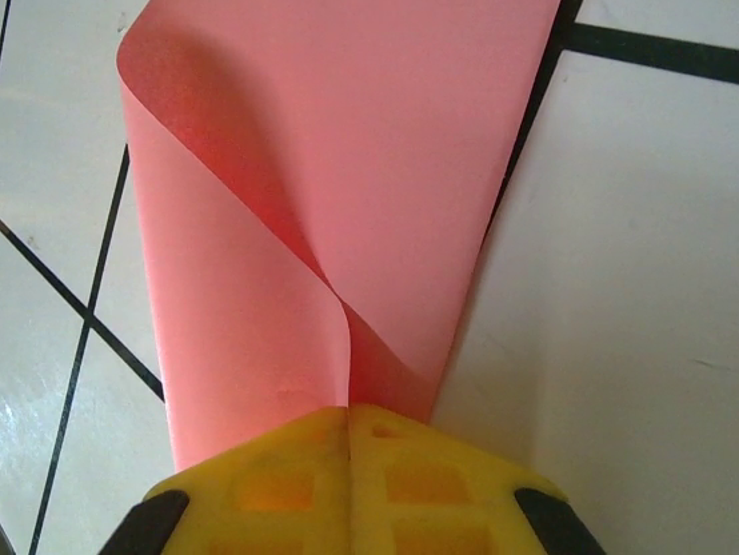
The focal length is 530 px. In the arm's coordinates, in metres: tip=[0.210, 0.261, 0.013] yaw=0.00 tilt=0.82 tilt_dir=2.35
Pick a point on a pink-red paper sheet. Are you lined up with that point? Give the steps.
Pink-red paper sheet: pixel (363, 115)
Where the gripper would land if lowered vertically: (360, 429)
Error right in the picture ≈ 0.006 m
Error up in the picture ≈ 0.057 m
Picture right, in the arm's axes = (cos(yaw), sin(yaw)) = (cos(0.00), sin(0.00)) = (1.000, 0.000)
Picture up, in the arm's axes = (-sin(yaw), cos(yaw)) = (0.000, 1.000)
Move = error right × picture right + error up × picture up = 0.006 × (1.000, 0.000) + 0.057 × (0.000, 1.000) = (0.006, 0.057) m
Goal = tip + move = (0.210, 0.261) + (0.006, 0.057) = (0.216, 0.318) m
Length of the move = √(0.006² + 0.057²) = 0.057 m
Lined up (within 0.02 m)? 0.057 ≥ 0.02, so no
